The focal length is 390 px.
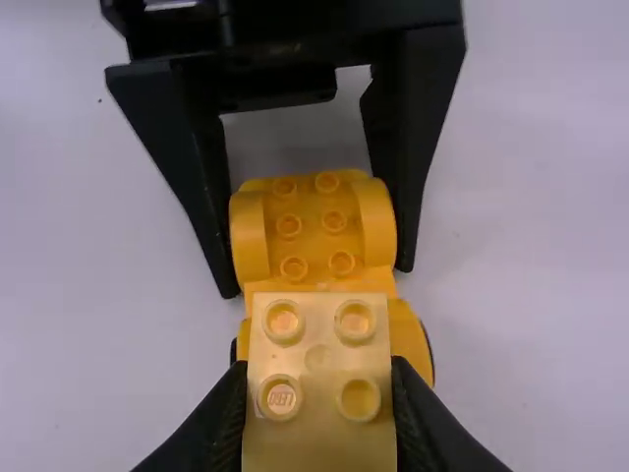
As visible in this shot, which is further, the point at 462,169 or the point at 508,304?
the point at 462,169

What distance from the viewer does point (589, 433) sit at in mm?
131

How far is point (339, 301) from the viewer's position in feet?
0.30

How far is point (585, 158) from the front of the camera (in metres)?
0.18

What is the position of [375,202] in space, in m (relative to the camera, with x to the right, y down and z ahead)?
(0.020, -0.013, 0.132)

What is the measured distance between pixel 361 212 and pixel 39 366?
0.13m

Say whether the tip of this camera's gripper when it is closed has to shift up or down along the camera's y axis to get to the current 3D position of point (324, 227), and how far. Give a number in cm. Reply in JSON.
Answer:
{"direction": "up", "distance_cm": 3.9}

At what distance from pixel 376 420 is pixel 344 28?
0.10m

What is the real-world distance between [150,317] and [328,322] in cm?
8.7

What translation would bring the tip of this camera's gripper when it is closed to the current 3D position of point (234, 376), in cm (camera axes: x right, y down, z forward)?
(-1.8, -0.6, -1.3)

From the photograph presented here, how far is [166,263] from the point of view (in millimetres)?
154

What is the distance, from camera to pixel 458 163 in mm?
177

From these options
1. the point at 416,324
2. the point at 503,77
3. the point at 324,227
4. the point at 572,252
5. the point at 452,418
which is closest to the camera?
the point at 452,418

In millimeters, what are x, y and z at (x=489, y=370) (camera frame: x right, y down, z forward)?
(63, 47, 140)

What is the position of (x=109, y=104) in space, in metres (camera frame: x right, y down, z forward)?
(-0.101, -0.066, 0.187)

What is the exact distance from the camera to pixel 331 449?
0.08 metres

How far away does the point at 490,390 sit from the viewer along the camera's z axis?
13.6cm

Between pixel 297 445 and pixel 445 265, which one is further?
pixel 445 265

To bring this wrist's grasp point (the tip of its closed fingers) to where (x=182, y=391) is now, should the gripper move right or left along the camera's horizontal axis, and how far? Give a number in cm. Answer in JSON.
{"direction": "left", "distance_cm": 4.7}

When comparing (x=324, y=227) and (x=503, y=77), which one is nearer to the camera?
(x=324, y=227)

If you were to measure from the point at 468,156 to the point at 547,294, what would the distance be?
0.07m

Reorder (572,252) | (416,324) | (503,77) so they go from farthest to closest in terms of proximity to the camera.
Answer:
(503,77) → (572,252) → (416,324)

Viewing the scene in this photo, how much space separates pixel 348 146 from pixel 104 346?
0.428 ft

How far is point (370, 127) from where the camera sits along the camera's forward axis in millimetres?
157

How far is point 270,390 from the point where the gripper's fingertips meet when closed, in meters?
0.02

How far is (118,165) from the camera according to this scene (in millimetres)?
172

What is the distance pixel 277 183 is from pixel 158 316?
6.7cm
